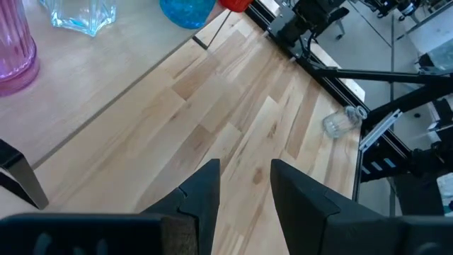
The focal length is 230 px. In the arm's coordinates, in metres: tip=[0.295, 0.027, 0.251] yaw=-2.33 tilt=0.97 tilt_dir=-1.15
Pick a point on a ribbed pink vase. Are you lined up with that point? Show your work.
Ribbed pink vase: pixel (19, 64)
Spot straight below the gripper: (141, 228)
Gap right in the image ≈ -0.134 m
Gap up in the image ≈ 0.084 m
Image right, in the arm's axes = (cos(yaw), sin(yaw)) = (cos(-2.33), sin(-2.33)) = (-0.688, -0.725)
Image up, in the arm's axes = (-sin(yaw), cos(yaw)) = (0.725, -0.688)
Move = gap right × image right + gap up × image up = -0.134 × (-0.688, -0.725) + 0.084 × (0.725, -0.688) = (0.153, 0.039) m
Target = tip + move = (0.295, 0.027) + (0.153, 0.039) = (0.448, 0.066) m
Distance to move = √(0.153² + 0.039²) = 0.158 m
Lined up (within 0.02 m)? 0.158 ≥ 0.02, so no
